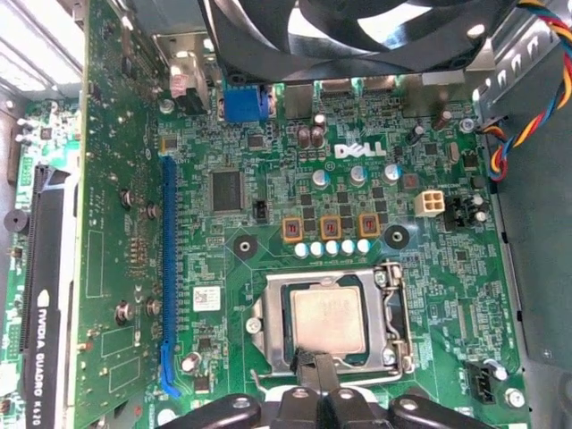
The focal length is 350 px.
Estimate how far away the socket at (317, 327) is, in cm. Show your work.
Actual size ≈ 7.4 cm
Edge pixels: (251, 335), (408, 318)
Apparent size = √((408 − 251)² + (335 − 318)²) = 158 px
Distance = focal length × actual size / apparent size = 350 × 7.4 / 158 = 16.4 cm
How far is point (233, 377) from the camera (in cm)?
16.5
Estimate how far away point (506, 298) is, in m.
0.169
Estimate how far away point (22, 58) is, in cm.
16.2
